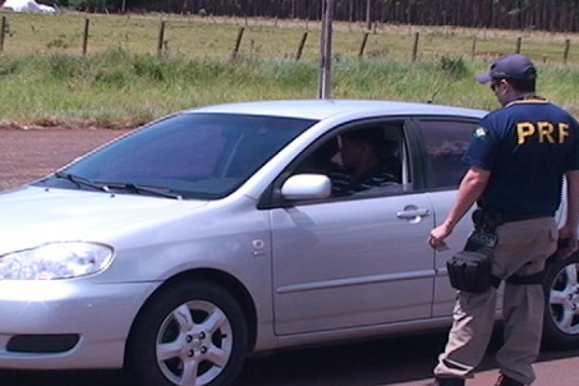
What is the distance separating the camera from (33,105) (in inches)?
1090

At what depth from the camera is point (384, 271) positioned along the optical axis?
792cm

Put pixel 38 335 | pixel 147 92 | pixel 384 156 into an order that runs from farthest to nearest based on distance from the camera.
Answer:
pixel 147 92
pixel 384 156
pixel 38 335

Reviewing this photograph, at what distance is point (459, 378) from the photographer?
729cm

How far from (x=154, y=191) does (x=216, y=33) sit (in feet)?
187

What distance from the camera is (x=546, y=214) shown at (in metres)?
7.27

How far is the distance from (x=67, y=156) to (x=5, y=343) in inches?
561

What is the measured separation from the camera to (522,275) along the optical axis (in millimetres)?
7342

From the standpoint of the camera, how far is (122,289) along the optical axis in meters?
6.91

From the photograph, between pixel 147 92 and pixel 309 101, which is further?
pixel 147 92

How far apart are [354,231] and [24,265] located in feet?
6.07

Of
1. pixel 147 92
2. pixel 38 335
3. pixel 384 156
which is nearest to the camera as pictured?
pixel 38 335

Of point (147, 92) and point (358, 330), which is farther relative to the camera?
point (147, 92)

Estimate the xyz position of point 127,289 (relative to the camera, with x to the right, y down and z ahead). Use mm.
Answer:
(-767, 456, 6924)

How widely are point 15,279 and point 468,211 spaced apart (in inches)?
96.8

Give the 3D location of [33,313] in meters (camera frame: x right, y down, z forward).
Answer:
(-1.17, 0.55, 6.73)

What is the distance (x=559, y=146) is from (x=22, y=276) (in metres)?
2.68

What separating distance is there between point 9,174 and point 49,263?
11648mm

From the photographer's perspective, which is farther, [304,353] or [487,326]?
[304,353]

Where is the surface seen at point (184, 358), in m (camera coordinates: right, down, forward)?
(-0.51, 0.81, 7.17)

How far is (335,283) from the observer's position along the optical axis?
7.73 m

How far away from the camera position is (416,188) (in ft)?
26.9

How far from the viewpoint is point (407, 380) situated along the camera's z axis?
811 centimetres
